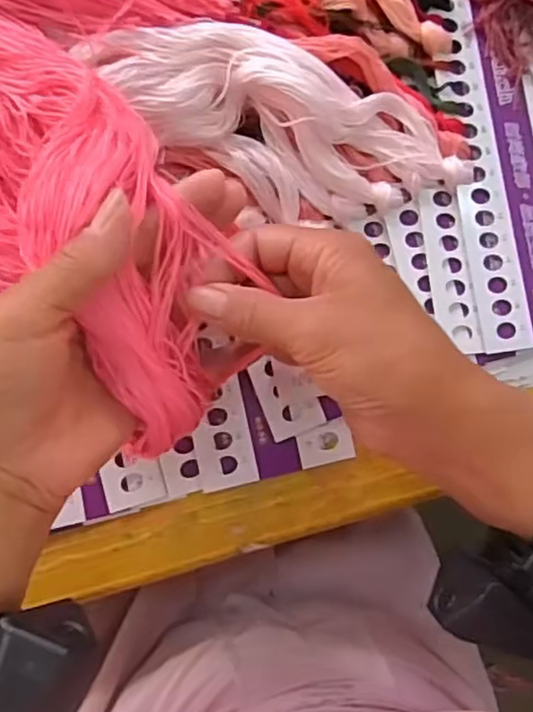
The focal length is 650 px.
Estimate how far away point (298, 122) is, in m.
0.327
